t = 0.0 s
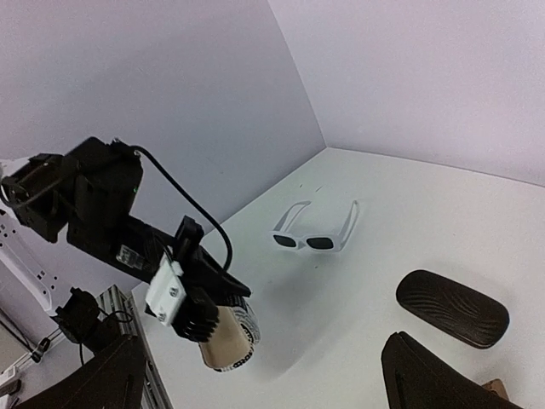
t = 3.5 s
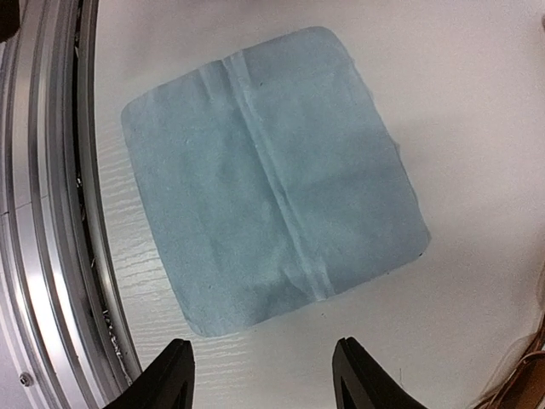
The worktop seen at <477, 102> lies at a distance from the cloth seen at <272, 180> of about 13.2 centimeters.
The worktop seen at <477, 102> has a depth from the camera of 13.6 centimeters.
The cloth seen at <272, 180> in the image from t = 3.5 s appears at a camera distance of 14.5 centimeters.
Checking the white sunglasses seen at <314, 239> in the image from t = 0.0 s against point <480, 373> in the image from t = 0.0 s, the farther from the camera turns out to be the white sunglasses seen at <314, 239> in the image from t = 0.0 s.
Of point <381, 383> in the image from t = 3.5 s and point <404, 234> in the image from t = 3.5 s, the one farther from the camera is point <404, 234> in the image from t = 3.5 s.
